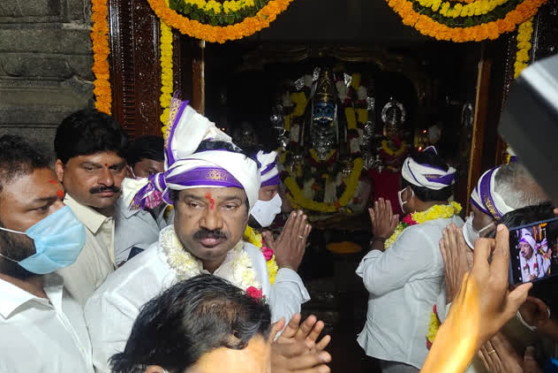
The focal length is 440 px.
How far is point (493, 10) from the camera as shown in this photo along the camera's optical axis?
361 cm

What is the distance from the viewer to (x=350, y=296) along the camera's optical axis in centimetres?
579

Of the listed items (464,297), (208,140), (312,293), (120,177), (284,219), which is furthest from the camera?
(284,219)

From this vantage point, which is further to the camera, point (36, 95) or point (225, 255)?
point (36, 95)

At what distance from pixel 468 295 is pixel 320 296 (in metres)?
4.78

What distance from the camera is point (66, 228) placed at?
1.74 m

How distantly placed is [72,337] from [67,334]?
3 centimetres

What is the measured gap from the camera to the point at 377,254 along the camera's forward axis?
3.13 metres

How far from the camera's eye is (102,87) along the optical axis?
13.4 ft

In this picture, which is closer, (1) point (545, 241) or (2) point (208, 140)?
(1) point (545, 241)

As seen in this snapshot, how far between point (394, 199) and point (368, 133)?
4.20 feet

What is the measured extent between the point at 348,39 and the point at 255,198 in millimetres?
5531

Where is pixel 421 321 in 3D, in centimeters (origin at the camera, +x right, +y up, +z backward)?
(94, -88, -285)

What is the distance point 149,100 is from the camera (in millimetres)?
4202

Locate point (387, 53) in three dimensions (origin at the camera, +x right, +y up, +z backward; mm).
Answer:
(1755, 2150, -7122)

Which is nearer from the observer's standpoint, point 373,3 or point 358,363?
point 358,363

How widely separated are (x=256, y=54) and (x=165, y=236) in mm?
5757

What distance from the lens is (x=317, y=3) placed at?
6.76 metres

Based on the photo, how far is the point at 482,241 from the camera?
3.56 ft

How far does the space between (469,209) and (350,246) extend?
2552 mm

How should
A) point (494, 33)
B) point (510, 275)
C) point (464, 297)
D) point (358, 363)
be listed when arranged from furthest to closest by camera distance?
point (358, 363)
point (494, 33)
point (510, 275)
point (464, 297)

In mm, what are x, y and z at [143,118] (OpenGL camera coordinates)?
(-1264, 631, -4210)

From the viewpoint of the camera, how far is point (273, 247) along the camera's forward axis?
2.85m
